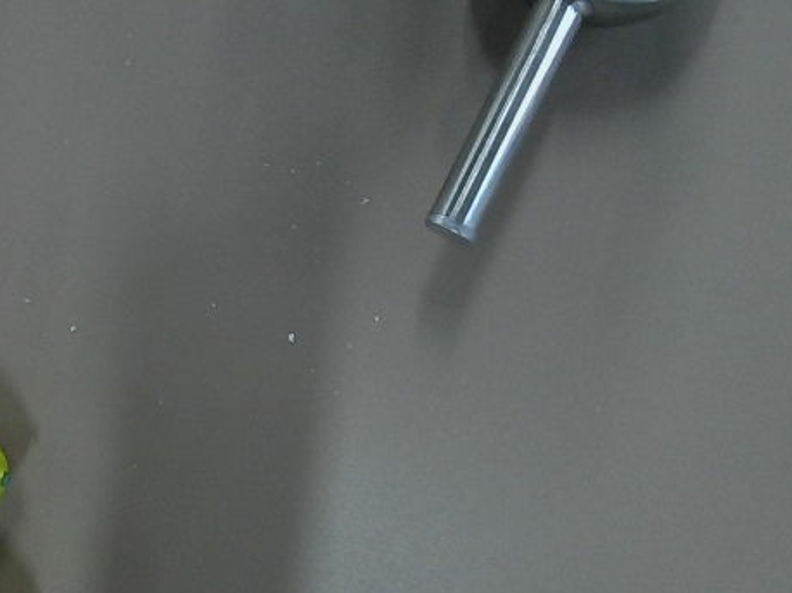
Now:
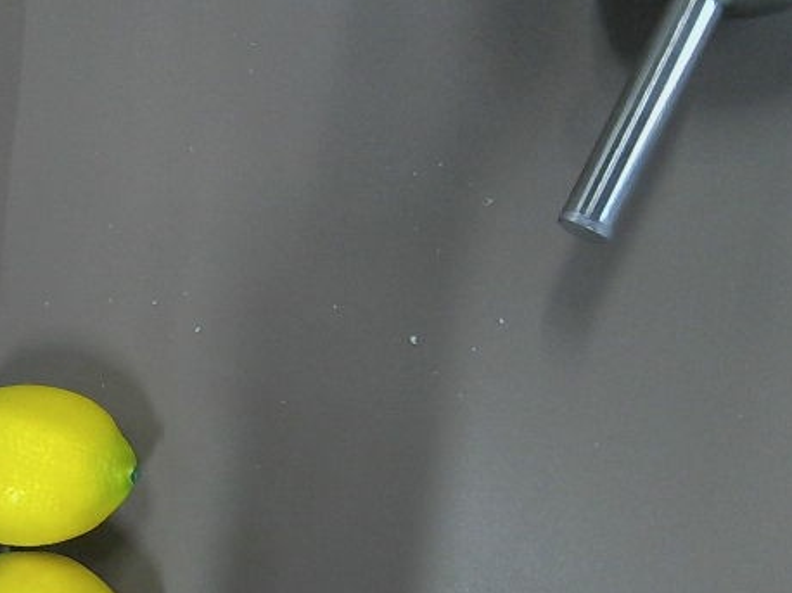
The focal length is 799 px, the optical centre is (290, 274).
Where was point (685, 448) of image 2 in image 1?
[548, 440]
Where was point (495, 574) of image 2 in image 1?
[369, 567]
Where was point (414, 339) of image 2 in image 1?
[291, 337]
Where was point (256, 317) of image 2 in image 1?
[134, 315]
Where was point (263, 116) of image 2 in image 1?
[141, 110]
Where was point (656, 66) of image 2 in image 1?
[518, 73]
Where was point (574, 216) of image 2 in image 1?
[440, 219]
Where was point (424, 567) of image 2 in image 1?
[301, 563]
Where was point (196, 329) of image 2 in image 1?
[71, 328]
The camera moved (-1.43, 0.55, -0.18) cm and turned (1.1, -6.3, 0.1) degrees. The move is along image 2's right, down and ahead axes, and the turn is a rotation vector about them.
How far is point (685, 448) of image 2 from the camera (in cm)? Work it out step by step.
Match in image 1: (548, 440)
Lens distortion: small
Corrected for the turn = (548, 440) rotated by (-1.1, 6.3, -0.1) degrees = (651, 463)
Disparity in x = 651 - 685 = -34 px
Pixels from centre = 651 - 290 = 361 px
Depth = (focal length * move right - pixels from centre * move ahead) / disparity = (799 * (-1.43) - 361 * (-0.18)) / (-34) = (-1142.57 - (-64.98)) / (-34) = -1077.59 / (-34) = 31.7 cm
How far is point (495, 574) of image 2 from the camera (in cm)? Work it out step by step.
Match in image 1: (369, 567)
Lens distortion: small
Corrected for the turn = (369, 567) rotated by (-1.1, 6.3, -0.1) degrees = (461, 590)
Disparity in x = 461 - 495 = -34 px
Pixels from centre = 461 - 290 = 171 px
Depth = (focal length * move right - pixels from centre * move ahead) / disparity = (799 * (-1.43) - 171 * (-0.18)) / (-34) = (-1142.57 - (-30.78)) / (-34) = -1111.79 / (-34) = 32.7 cm
